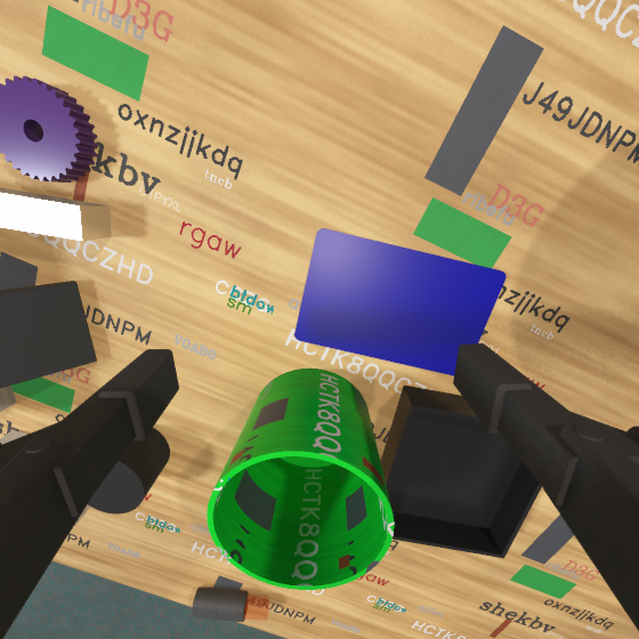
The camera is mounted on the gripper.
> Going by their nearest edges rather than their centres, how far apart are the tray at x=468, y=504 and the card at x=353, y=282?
1.0 cm
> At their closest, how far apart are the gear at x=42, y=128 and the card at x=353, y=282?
9.6 cm
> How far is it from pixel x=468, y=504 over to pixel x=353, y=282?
14.6 cm
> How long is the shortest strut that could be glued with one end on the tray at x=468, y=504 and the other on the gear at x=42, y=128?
17.1 cm
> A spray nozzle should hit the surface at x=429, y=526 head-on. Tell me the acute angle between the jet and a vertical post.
90°
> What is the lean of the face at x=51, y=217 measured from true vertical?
90°
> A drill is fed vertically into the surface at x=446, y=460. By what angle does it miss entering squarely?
0°
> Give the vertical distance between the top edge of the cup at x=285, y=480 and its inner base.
5.8 cm
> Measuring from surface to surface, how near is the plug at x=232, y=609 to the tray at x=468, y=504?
10.0 cm
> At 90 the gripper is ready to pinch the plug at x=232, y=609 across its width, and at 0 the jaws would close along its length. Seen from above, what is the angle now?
5°
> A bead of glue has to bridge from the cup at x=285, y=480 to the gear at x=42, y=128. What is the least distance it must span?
12.1 cm
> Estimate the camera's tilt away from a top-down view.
19°
